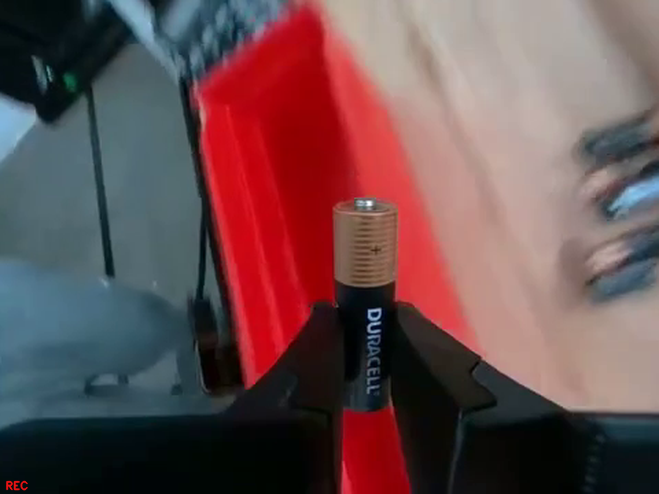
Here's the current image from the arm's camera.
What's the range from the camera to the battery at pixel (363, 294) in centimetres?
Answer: 10
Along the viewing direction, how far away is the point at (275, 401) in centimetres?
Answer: 6
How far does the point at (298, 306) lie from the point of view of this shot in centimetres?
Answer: 28
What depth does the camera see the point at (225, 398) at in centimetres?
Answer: 33
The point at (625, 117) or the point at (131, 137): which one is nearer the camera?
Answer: point at (625, 117)
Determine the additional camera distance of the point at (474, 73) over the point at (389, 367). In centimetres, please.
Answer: 19
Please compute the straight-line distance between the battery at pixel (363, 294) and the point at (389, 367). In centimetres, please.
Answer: 2
